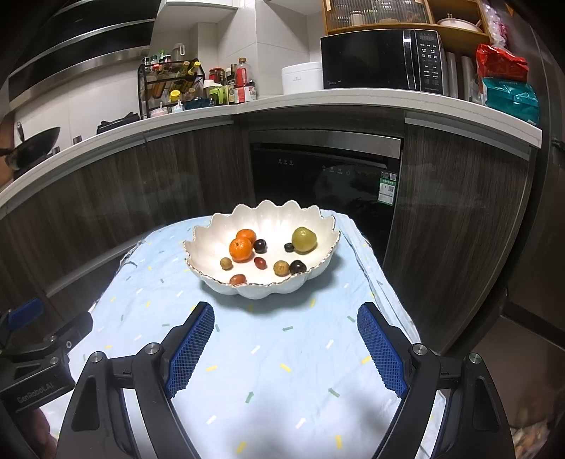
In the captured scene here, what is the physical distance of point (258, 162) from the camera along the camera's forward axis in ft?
2.66

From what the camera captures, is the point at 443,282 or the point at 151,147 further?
the point at 151,147

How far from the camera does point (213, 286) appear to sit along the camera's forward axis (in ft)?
0.99

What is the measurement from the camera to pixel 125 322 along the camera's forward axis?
0.29 meters

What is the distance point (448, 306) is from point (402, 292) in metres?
0.16

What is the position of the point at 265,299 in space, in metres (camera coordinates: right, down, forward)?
(-0.030, 0.087, 0.342)

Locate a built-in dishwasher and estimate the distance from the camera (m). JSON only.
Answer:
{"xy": [325, 176], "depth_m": 0.620}

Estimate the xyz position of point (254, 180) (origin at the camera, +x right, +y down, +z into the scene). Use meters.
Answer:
(-0.125, -0.265, 0.871)

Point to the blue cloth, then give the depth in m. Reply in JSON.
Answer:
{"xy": [268, 370], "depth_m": 0.234}

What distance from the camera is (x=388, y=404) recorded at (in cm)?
16.9

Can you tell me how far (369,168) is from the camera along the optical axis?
0.51 m

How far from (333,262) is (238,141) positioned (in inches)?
26.27

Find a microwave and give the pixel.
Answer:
(381,59)

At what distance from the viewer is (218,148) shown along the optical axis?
755mm

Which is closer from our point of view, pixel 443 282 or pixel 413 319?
pixel 443 282

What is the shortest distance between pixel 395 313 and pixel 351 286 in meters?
0.09

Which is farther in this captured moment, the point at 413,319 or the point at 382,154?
the point at 413,319

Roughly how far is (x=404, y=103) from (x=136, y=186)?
2.604 ft

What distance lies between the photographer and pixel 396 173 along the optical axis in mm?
455

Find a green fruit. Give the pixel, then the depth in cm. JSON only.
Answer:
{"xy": [304, 239], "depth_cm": 40.8}

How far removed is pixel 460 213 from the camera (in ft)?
1.21

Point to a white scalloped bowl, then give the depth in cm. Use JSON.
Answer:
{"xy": [282, 288], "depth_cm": 29.8}
